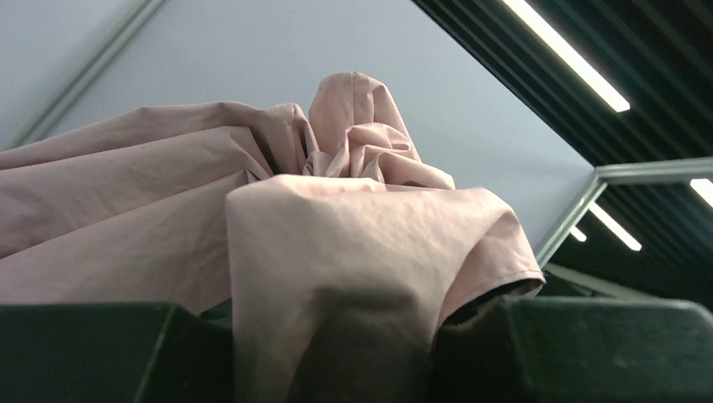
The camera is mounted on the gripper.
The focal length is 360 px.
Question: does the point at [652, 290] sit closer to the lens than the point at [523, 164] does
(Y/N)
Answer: N

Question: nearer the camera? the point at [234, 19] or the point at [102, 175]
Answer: the point at [102, 175]

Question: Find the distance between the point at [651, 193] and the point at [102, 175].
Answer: 385.2 cm

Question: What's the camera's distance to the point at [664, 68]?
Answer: 195.0 cm

